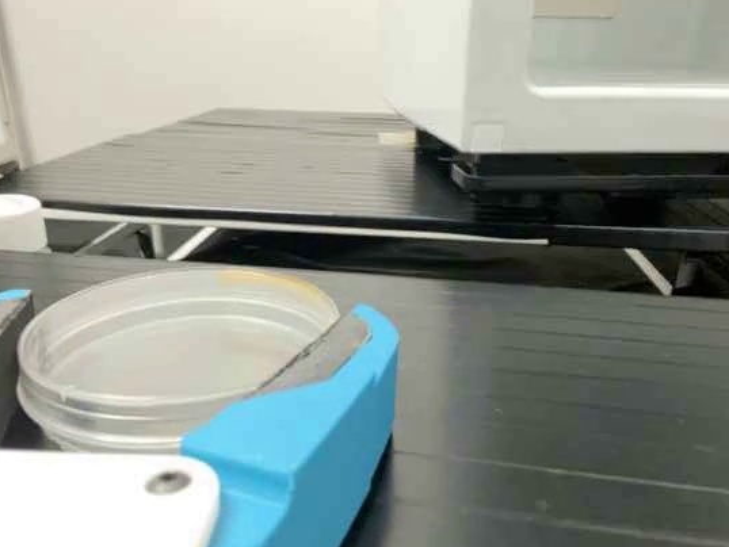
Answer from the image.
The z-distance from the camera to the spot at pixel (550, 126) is 33.9 centimetres.
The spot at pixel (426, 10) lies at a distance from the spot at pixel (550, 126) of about 13.1 centimetres.
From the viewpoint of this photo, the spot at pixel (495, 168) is 34.5 centimetres away.
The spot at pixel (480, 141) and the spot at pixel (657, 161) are 10.5 centimetres apart.
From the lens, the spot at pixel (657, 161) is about 35.2 centimetres away.
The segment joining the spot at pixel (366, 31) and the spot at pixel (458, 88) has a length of 70.2 centimetres.
